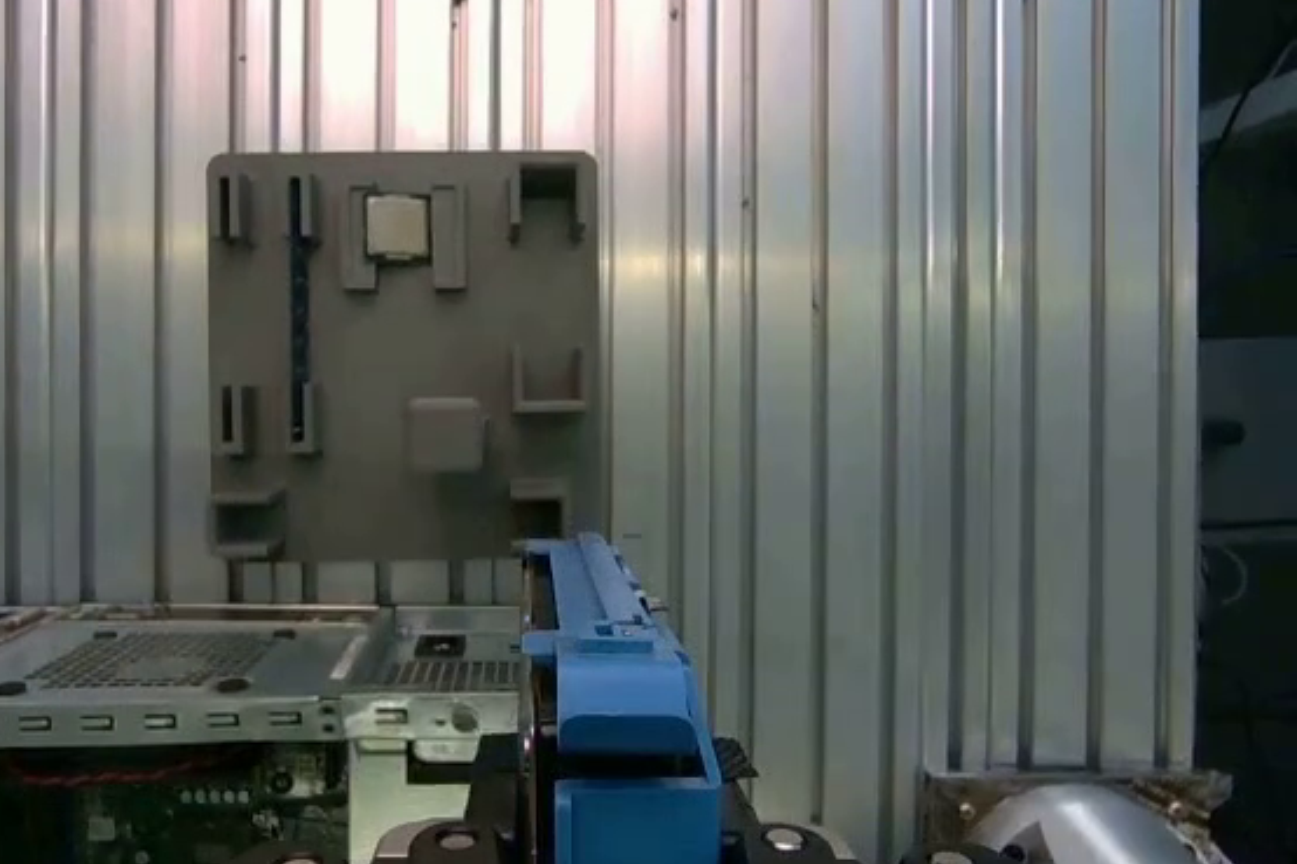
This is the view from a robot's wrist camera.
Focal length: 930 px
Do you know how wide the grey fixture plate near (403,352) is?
Approx. 205 millimetres.
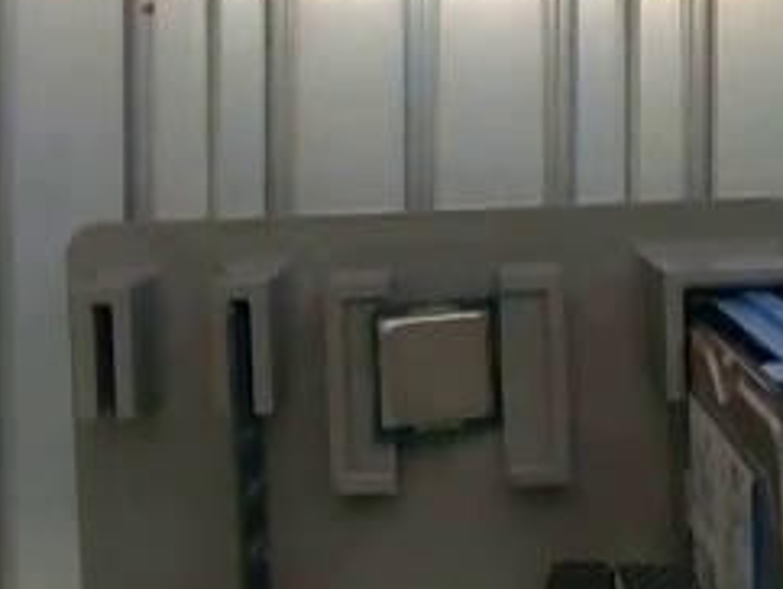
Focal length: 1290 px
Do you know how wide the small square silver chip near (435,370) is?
Approx. 32 millimetres.
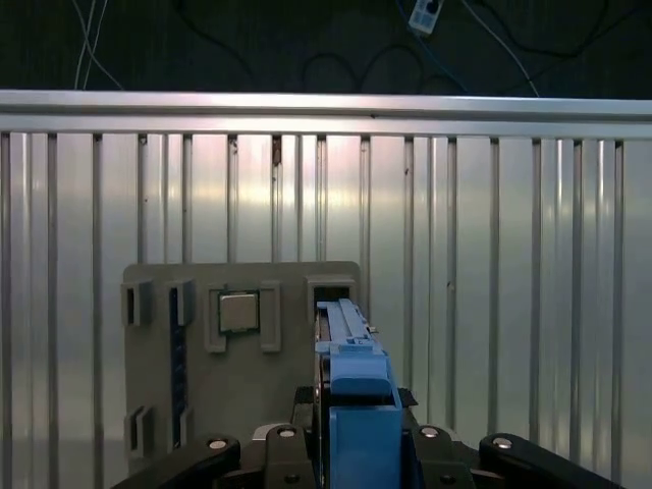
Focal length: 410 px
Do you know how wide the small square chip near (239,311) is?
Approx. 33 millimetres.
